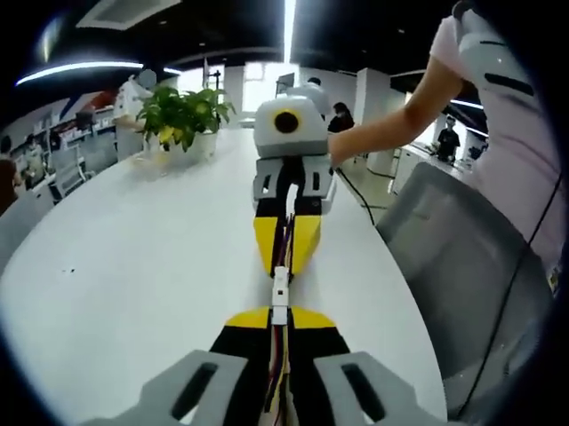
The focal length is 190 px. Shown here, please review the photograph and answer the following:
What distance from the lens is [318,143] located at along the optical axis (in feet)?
0.59

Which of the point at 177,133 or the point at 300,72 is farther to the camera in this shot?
the point at 300,72

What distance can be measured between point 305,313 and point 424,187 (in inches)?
13.36

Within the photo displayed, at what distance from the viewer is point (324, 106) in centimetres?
17.7

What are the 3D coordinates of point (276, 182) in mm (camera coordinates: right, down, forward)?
(-6, -38, 184)

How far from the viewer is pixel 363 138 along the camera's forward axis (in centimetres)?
29.6

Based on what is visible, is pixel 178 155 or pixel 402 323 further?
pixel 178 155

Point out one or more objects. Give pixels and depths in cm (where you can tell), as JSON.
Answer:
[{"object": "grey chair", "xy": [462, 257]}, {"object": "potted plant", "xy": [182, 111], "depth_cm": 49.5}, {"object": "white table", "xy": [124, 266], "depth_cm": 21.8}]

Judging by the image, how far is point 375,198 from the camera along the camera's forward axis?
255.0cm

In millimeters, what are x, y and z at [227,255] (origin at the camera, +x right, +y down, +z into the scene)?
(-84, 53, 273)

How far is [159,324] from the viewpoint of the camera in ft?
0.53

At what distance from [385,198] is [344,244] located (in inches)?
107.37

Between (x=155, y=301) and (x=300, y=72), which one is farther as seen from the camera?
(x=300, y=72)

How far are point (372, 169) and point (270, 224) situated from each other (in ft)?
13.33

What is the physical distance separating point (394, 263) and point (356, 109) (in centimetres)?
582.6

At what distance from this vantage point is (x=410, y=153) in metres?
2.18

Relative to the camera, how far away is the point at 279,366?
3.87 inches

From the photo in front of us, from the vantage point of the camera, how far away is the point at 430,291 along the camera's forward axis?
237 mm
